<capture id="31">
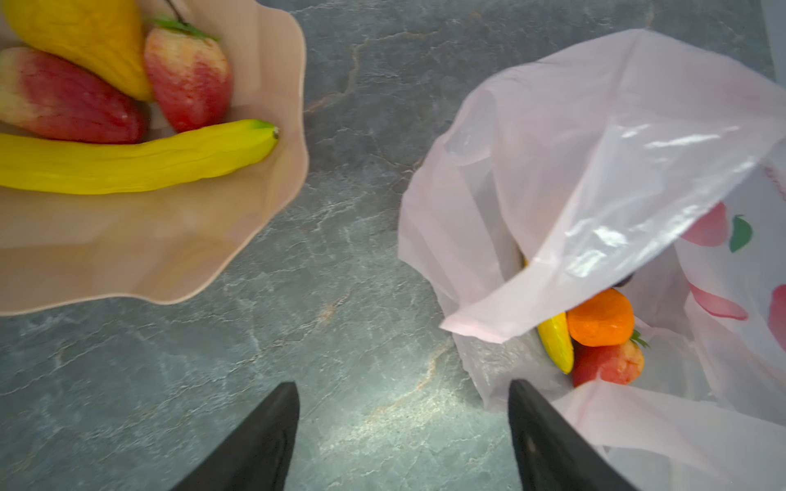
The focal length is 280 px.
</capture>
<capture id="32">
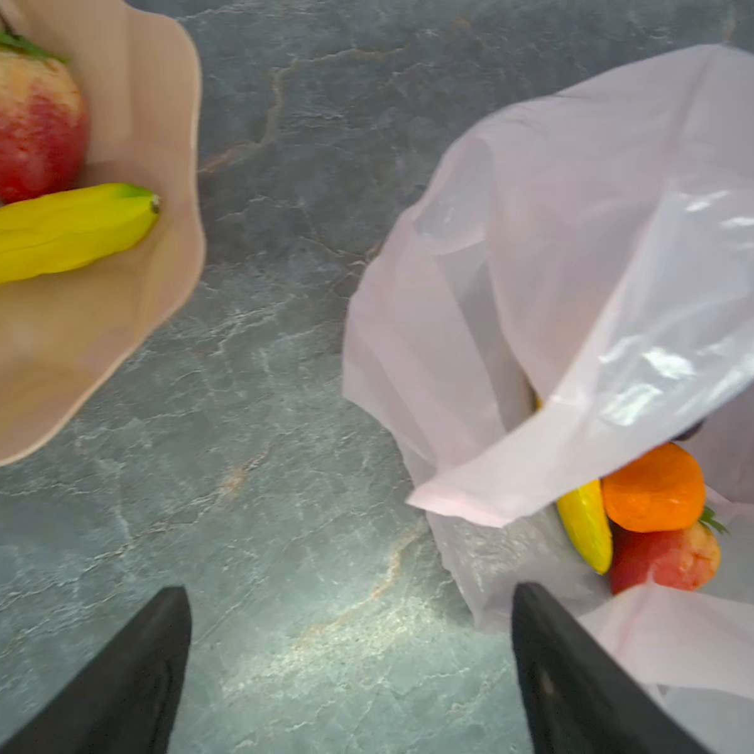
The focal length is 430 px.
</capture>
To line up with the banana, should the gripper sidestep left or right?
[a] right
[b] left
a
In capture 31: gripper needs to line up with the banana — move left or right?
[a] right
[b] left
a
